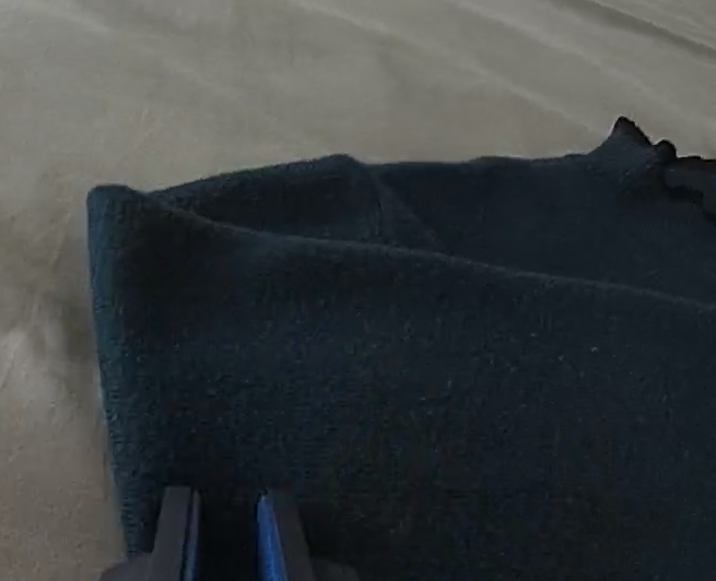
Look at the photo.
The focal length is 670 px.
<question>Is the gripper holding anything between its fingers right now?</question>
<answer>No, its fingers look open and empty.</answer>
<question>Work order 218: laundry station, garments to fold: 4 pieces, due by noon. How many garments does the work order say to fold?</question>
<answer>4 pieces</answer>
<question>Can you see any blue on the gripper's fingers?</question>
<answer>Yes, there is blue on them.</answer>
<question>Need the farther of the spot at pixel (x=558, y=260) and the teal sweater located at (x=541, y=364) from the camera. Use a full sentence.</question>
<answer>Between the teal sweater located at (x=541, y=364) and the spot at pixel (x=558, y=260), the one that lies farther from the camera is the spot at pixel (x=558, y=260).</answer>
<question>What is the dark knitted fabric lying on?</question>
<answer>The dark knitted fabric is lying on a beige cloth-like surface.</answer>
